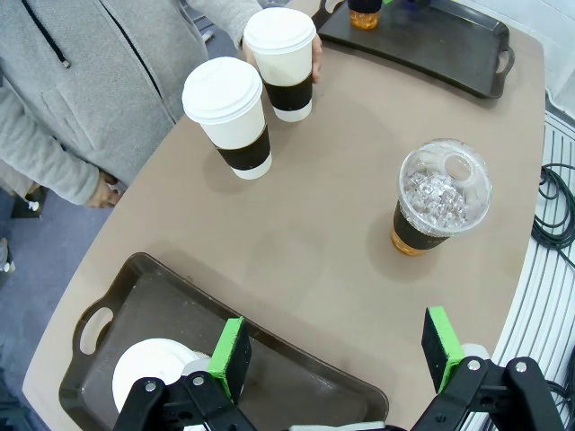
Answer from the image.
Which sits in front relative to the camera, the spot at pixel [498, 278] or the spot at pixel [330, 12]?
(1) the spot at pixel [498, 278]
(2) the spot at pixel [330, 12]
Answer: 1
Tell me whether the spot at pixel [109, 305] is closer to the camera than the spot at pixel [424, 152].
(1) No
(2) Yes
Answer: 1
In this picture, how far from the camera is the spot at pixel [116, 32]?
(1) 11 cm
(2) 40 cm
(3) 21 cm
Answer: 2
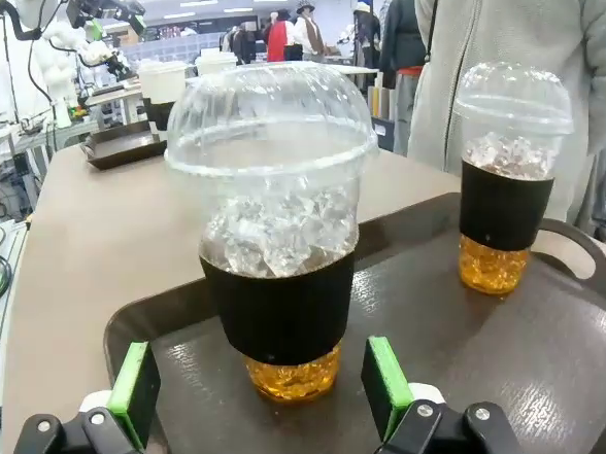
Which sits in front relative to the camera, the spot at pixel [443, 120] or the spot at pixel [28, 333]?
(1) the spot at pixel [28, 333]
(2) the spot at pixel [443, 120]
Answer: 1
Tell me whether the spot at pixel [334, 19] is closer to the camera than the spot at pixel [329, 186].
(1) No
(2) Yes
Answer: 1
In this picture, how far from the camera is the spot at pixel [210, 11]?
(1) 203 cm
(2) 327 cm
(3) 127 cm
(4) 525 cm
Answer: 4
